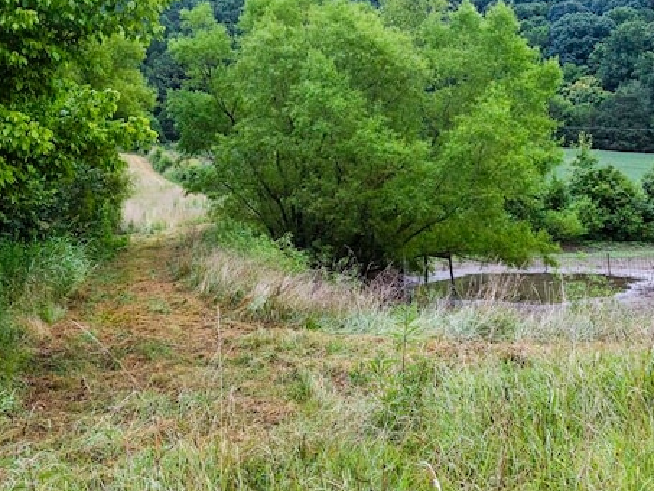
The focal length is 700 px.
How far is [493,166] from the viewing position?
1383 cm

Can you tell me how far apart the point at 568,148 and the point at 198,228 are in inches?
1475

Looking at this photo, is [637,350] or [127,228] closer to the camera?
[637,350]

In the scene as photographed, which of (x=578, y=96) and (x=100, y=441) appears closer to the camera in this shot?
(x=100, y=441)

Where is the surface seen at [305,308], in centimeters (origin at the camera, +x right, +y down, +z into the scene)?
(-27, 79, 887)

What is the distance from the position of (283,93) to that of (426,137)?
3.39 m

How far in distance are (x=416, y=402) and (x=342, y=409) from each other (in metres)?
0.46

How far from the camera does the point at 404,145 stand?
14.0m

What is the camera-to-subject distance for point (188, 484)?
3.03m

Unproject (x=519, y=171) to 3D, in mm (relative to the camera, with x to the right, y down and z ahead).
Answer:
(3795, -1472, 13847)

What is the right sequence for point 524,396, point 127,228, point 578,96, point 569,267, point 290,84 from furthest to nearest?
point 578,96, point 569,267, point 127,228, point 290,84, point 524,396

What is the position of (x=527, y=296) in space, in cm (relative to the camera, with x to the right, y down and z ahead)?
(456, 116, 1600)

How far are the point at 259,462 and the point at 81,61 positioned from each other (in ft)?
14.4

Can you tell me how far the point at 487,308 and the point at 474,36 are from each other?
10.3 metres

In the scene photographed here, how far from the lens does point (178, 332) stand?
764 centimetres

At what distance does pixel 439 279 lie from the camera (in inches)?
881

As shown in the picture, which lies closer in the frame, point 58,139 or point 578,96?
point 58,139

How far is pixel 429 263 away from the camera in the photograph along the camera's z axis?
18.3 m

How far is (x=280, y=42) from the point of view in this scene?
14838mm

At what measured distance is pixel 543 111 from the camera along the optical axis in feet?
60.2

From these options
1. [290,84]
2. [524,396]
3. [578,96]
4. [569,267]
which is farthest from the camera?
[578,96]

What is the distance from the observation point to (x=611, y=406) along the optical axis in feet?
12.3

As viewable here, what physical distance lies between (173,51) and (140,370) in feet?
44.1
